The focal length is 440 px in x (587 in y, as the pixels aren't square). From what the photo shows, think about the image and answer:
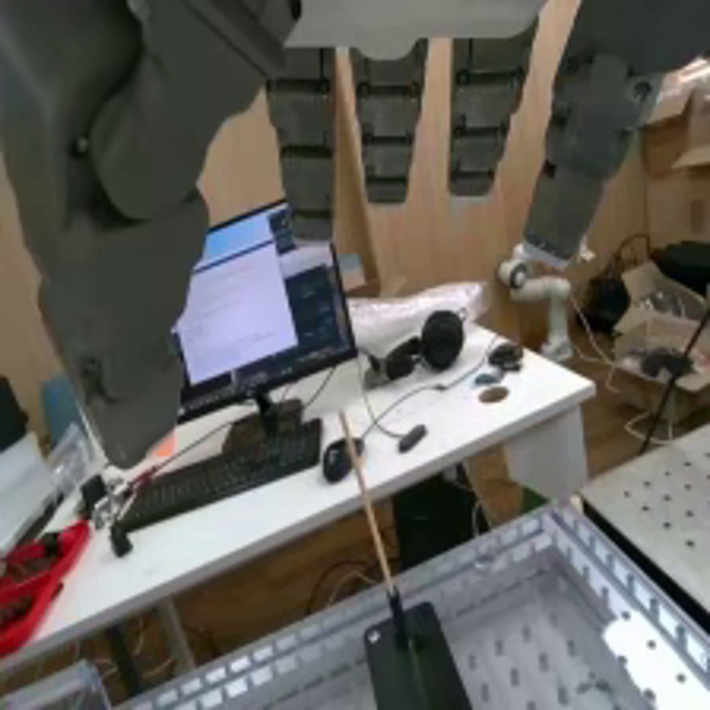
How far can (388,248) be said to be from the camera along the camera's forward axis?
258.3 centimetres

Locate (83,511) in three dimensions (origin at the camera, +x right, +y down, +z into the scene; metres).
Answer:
(-0.608, 0.263, 0.949)

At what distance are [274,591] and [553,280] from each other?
6.640ft

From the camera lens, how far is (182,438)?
3.692ft

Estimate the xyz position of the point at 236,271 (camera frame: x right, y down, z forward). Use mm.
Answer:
(-294, -148, 1034)

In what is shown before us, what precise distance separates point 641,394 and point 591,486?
1966 mm

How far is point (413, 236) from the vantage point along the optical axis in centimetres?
259.9

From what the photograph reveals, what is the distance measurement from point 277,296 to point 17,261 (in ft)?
7.306

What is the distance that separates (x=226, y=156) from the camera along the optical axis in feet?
8.329

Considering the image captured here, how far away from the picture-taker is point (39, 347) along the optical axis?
2499 millimetres

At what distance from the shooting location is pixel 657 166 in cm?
283.0

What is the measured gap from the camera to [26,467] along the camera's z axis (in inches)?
46.83

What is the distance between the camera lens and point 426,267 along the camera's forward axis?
2649 mm

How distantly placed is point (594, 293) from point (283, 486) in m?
2.793

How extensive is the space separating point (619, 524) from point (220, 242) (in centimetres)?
91.1

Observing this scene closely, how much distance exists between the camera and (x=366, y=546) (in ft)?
5.799

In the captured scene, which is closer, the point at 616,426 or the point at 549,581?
the point at 549,581

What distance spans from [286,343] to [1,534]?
0.804 meters

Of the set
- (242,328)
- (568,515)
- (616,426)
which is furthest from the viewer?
(616,426)

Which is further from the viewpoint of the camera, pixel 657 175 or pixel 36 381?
pixel 657 175

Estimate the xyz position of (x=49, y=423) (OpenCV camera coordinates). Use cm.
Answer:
(-166.2, 28.1, 230.5)

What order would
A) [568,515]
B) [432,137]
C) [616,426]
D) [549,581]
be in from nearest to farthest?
[549,581] → [568,515] → [616,426] → [432,137]

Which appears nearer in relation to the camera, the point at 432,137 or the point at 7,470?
the point at 7,470
